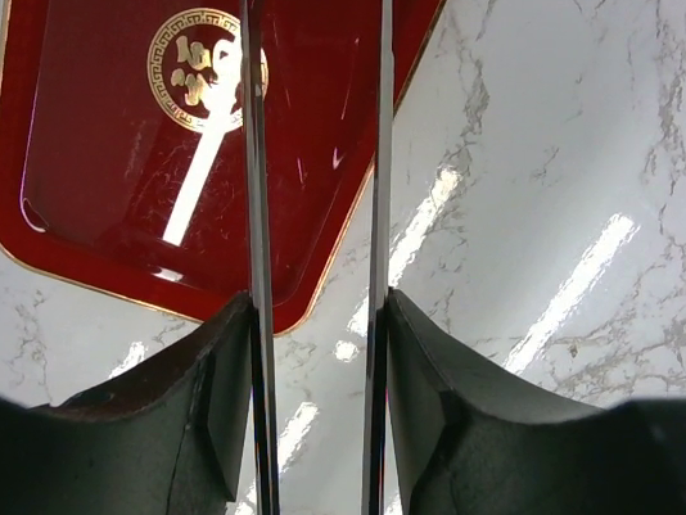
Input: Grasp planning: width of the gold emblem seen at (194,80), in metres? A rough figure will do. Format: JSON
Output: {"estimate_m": 0.04}
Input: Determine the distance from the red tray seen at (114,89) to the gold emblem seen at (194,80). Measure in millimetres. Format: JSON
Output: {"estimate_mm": 38}
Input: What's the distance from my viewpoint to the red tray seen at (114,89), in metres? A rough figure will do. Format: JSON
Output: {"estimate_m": 0.23}
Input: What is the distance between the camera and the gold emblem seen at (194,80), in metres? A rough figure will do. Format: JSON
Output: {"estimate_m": 0.23}
